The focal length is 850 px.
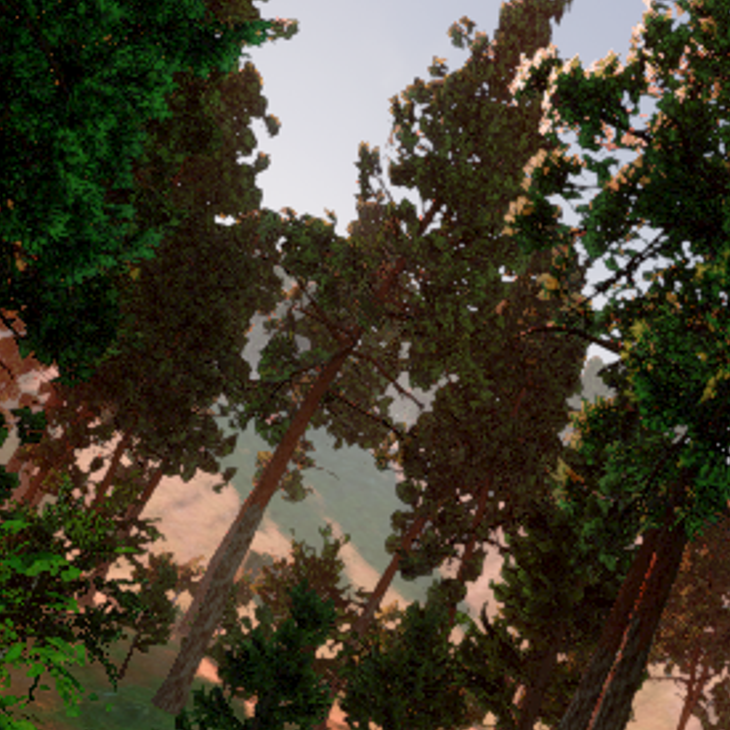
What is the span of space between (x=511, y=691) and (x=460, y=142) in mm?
27989

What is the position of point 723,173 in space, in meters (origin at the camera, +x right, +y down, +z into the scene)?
(7.68, -3.93, 18.14)

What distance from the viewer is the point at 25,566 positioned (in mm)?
7158

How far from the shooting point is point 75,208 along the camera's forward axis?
1624 centimetres

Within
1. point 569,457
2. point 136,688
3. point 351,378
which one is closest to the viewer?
point 136,688

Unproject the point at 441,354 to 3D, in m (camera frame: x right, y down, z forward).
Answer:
(4.04, -0.25, 42.55)

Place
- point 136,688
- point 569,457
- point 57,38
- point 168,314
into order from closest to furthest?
point 57,38 < point 136,688 < point 569,457 < point 168,314

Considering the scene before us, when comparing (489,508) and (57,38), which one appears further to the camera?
(489,508)

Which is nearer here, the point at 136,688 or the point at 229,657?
the point at 229,657

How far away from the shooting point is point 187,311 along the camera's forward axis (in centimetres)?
4815

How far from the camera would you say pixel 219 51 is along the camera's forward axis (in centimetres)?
1635

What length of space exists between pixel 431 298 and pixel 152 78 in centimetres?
3134

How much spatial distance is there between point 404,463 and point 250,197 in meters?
21.5

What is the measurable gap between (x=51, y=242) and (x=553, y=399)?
34.2m

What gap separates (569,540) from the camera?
3220cm

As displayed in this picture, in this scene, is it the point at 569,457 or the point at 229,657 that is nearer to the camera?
the point at 229,657

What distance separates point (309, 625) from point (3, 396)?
53588 millimetres

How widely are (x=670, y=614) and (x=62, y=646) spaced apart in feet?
167

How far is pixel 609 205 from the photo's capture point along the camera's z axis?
66.0 ft

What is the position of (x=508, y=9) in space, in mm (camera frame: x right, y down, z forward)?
(8421, -19211, 50801)

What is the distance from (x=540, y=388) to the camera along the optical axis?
156 feet

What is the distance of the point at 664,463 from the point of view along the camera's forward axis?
17.2 meters

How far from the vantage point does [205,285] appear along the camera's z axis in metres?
50.2
